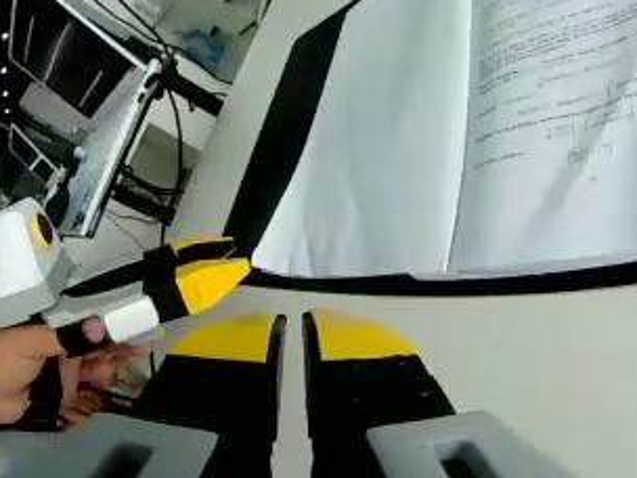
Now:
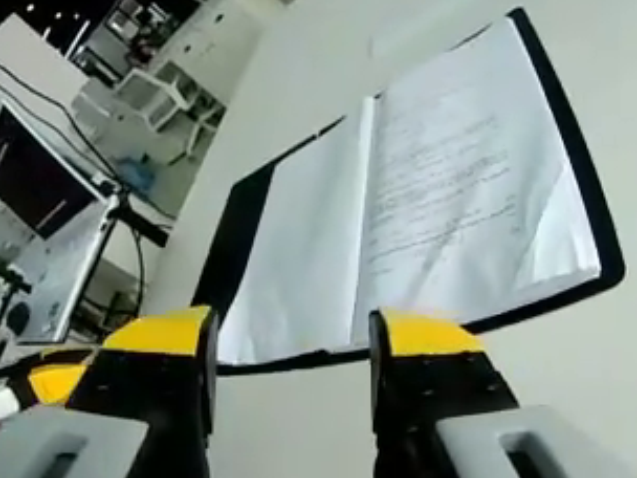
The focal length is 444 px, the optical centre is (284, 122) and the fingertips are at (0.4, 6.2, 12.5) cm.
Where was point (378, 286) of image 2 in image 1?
[499, 180]
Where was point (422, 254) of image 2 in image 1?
[568, 135]
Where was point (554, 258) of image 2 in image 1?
out of view
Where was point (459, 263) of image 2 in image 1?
[633, 153]
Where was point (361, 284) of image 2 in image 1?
[468, 177]
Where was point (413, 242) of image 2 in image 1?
[553, 114]
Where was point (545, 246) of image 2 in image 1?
out of view
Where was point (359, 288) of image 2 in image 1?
[465, 184]
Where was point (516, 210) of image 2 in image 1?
out of view
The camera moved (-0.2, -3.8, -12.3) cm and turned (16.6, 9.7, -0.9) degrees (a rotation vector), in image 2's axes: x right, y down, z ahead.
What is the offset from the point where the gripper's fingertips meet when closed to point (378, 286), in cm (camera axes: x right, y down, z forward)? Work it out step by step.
Same point in image 1: (499, 180)
Lens distortion: too large to triangulate
Depth by eye ≈ 32.0 cm
Right of the camera ≈ 7.2 cm
Down from the camera ≈ 12.6 cm
From the fingertips = (right, down, depth) − fingertips = (7.2, 12.6, 32.0) − (0.4, 6.2, 12.5) = (6.8, 6.4, 19.5) cm
Would the fingertips close on that exact spot? no
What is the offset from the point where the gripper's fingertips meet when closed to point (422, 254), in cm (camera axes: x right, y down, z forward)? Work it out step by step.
Same point in image 1: (568, 135)
Lens distortion: too large to triangulate
Depth by eye ≈ 30.7 cm
Right of the camera ≈ 10.2 cm
Down from the camera ≈ 9.8 cm
From the fingertips = (right, down, depth) − fingertips = (10.2, 9.8, 30.7) − (0.4, 6.2, 12.5) = (9.8, 3.6, 18.2) cm
Would the fingertips close on that exact spot? no
